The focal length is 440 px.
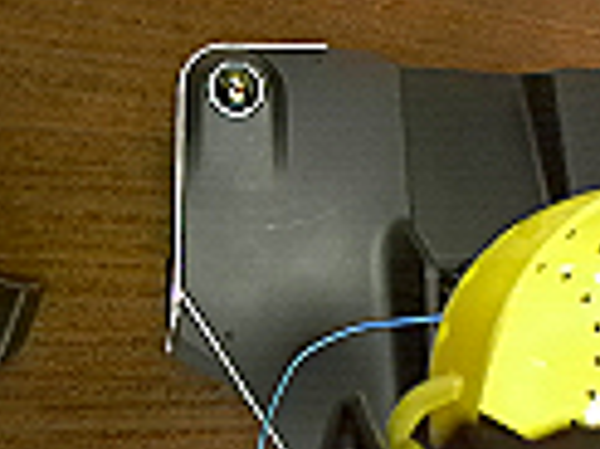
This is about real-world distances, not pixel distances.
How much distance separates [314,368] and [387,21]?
0.460m

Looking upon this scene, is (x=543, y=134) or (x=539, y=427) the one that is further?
(x=543, y=134)

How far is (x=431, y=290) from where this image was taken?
0.425m

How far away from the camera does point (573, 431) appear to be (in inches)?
3.29

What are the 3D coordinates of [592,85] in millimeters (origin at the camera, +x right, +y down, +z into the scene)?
(352, -168, 515)

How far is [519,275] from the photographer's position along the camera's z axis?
0.390 ft

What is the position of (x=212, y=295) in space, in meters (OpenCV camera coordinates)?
(-0.081, 0.066, 0.418)

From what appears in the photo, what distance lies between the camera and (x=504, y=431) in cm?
11.3

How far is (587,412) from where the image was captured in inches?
5.74

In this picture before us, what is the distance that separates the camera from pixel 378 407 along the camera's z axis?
0.412 meters

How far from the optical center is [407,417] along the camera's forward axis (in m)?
0.128

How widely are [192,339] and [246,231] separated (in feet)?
0.364

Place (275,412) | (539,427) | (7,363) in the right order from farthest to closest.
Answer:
(7,363) → (275,412) → (539,427)

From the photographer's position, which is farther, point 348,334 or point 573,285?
point 348,334

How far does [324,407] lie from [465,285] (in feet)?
1.040

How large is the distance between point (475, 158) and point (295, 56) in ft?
0.784

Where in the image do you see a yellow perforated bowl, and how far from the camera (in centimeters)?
[597,314], 14.7 centimeters

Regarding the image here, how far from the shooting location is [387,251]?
1.449 ft
